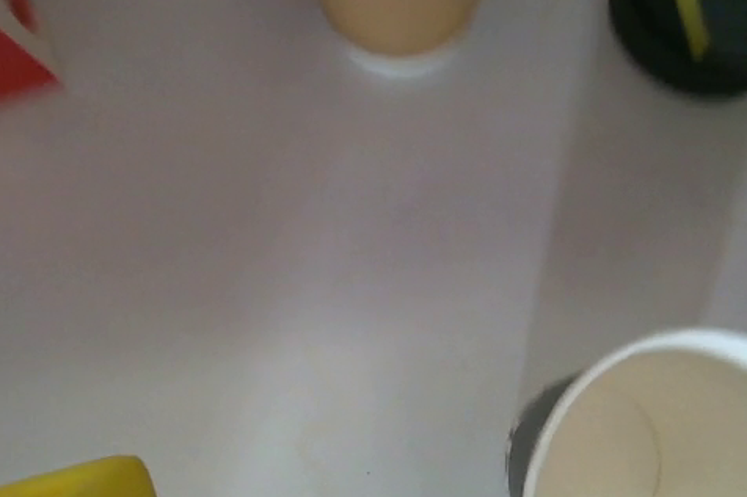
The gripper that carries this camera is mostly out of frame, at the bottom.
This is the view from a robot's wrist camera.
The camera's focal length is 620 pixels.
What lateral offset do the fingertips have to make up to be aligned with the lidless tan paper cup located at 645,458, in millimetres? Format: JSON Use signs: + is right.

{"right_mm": 76}

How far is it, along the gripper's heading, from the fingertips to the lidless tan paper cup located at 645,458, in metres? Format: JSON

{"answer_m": 0.121}

